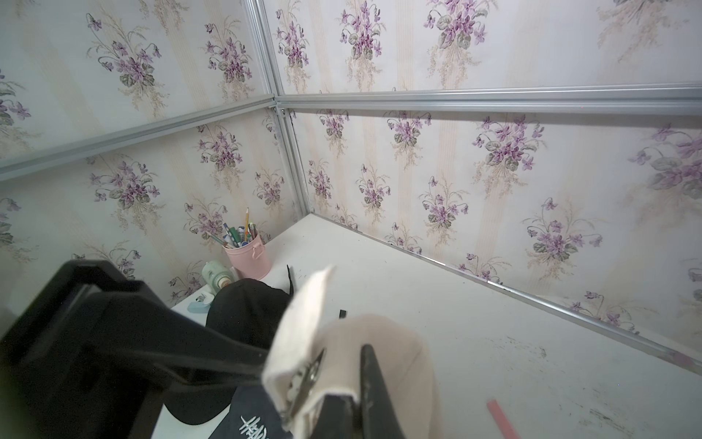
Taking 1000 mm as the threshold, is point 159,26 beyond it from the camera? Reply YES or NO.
NO
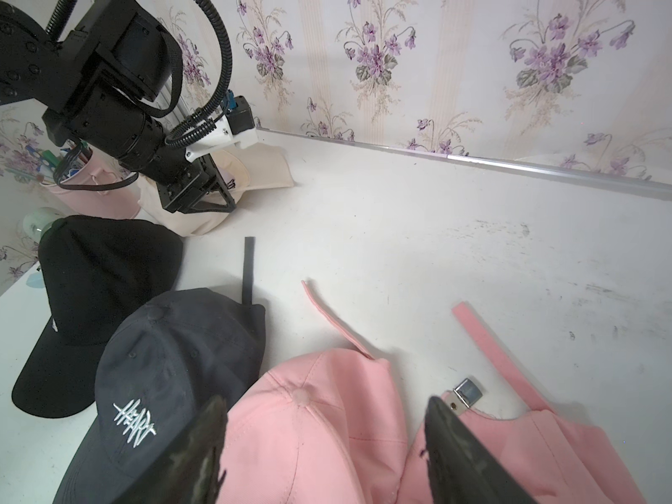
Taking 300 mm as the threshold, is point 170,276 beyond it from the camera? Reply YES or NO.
YES
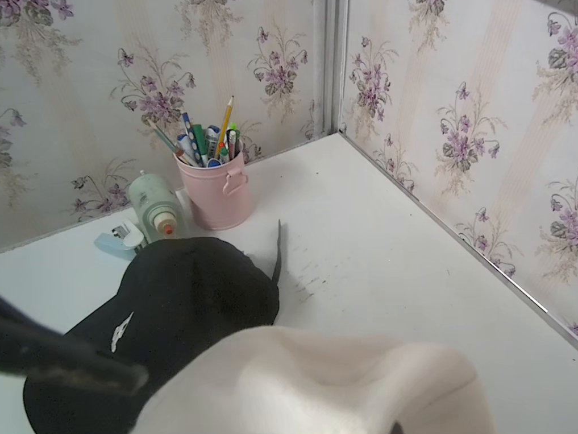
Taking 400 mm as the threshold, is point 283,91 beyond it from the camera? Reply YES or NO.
YES
